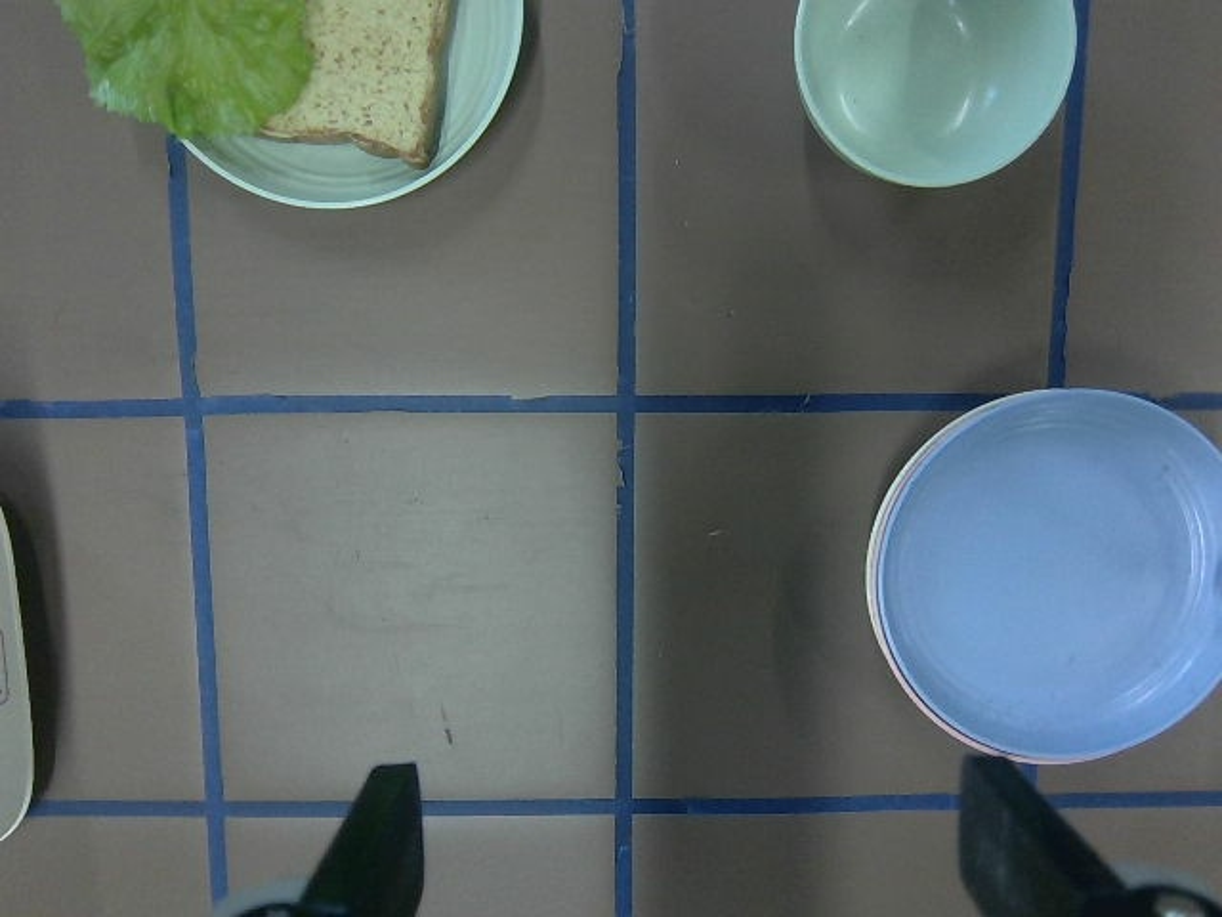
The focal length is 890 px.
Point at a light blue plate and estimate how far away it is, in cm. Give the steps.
Location: (1045, 562)
Opposite edges: (1044, 392), (1044, 761)
Size in pixels = 761 - 392 = 369 px
Physical size ≈ 20.1 cm
Distance from the camera = focal length · physical size / size in pixels = 890 · 20.1 / 369 = 48.5 cm
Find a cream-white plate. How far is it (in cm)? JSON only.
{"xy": [329, 176], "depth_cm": 46.9}
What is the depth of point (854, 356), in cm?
49.5
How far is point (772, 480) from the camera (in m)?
0.504
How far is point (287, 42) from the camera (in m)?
0.444
